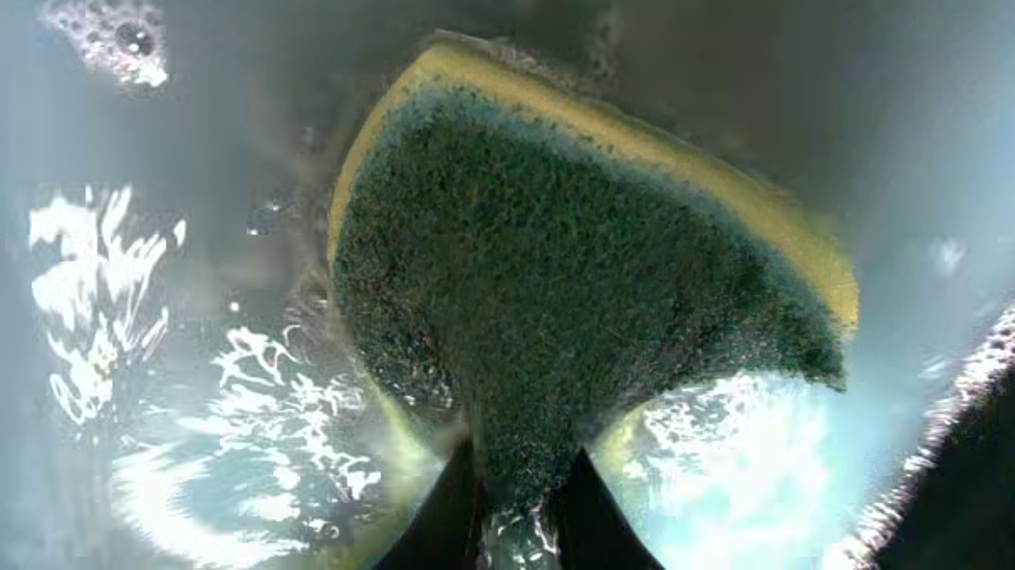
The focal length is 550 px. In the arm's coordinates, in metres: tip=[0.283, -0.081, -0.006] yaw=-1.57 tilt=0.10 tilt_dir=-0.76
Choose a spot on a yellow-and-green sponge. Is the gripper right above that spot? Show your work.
Yellow-and-green sponge: at (584, 285)
Spot straight below the gripper: (515, 462)
Error right in the image ≈ 0.009 m
Error up in the image ≈ 0.036 m
Image right, in the arm's axes = (cos(yaw), sin(yaw)) = (cos(-1.57), sin(-1.57)) = (0.001, -1.000)
Image up, in the arm's axes = (-sin(yaw), cos(yaw)) = (1.000, 0.001)
Move = error right × image right + error up × image up = 0.009 × (0.001, -1.000) + 0.036 × (1.000, 0.001) = (0.036, -0.009) m
New position = tip + move = (0.283, -0.081) + (0.036, -0.009) = (0.319, -0.090) m
Distance to move = √(0.036² + (-0.009)²) = 0.037 m
Lined up (within 0.02 m)? 0.037 ≥ 0.02, so no
